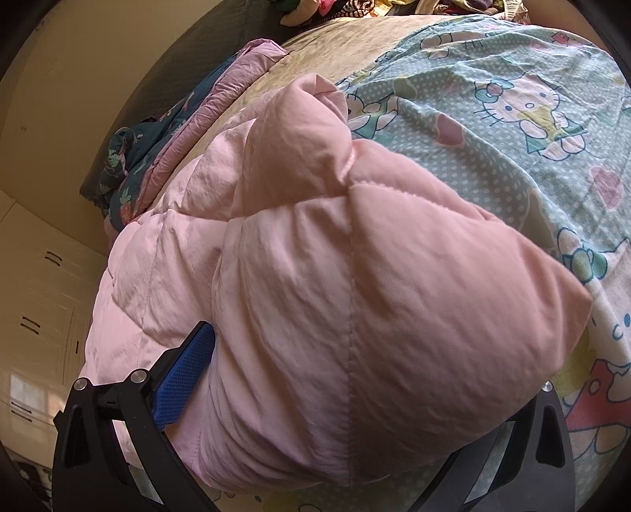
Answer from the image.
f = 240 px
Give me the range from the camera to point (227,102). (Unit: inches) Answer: About 30.4 in
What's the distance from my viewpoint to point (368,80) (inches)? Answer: About 9.5 in
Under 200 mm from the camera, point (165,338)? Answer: Yes
